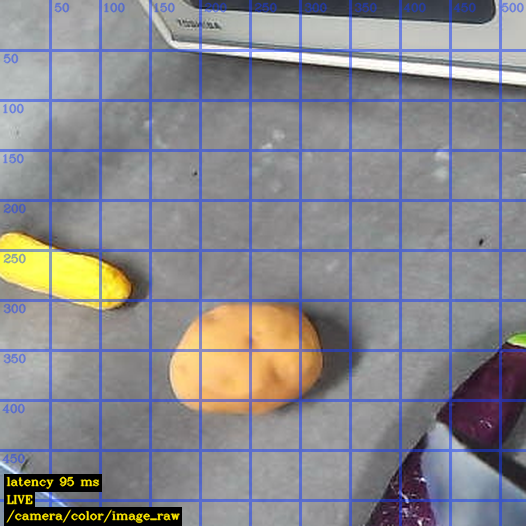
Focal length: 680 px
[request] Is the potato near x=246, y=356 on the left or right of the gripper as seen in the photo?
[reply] I'm going with right.
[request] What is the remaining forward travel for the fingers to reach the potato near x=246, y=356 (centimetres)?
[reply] Approx. 21.6 cm.
